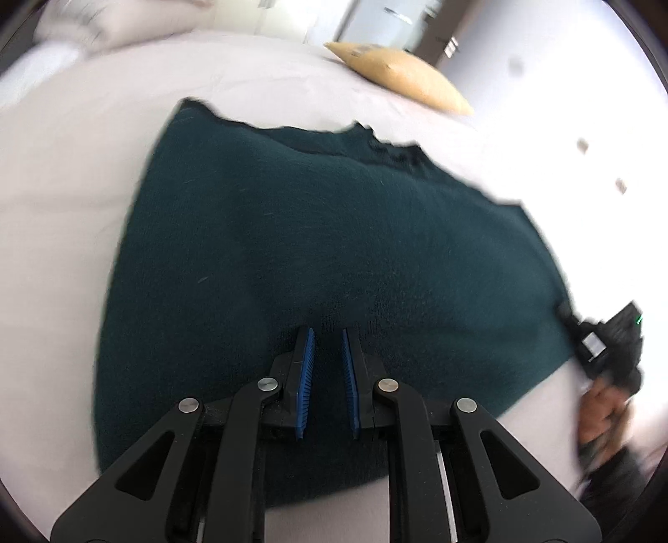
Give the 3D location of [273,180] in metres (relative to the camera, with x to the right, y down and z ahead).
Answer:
(-0.032, -0.055, 0.147)

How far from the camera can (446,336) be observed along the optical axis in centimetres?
14.7

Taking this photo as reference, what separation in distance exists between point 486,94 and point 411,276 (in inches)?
87.00

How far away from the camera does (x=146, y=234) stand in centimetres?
11.2

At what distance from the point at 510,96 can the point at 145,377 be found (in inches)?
88.63

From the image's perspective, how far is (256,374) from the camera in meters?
0.104

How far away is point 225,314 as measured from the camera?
0.110m

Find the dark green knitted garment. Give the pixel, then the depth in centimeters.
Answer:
(313, 234), 14.2 centimeters

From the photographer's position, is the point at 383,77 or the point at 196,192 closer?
the point at 196,192

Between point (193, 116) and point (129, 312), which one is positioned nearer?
point (129, 312)

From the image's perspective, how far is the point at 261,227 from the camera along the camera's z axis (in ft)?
0.435

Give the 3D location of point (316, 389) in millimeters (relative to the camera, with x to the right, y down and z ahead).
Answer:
(-5, 53, 108)

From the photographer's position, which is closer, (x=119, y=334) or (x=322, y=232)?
(x=119, y=334)

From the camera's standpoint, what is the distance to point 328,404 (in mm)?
106

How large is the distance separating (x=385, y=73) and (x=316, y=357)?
2.315 feet

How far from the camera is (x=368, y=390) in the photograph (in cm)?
7.6

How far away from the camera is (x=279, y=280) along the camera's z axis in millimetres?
125

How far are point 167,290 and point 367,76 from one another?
0.723 metres
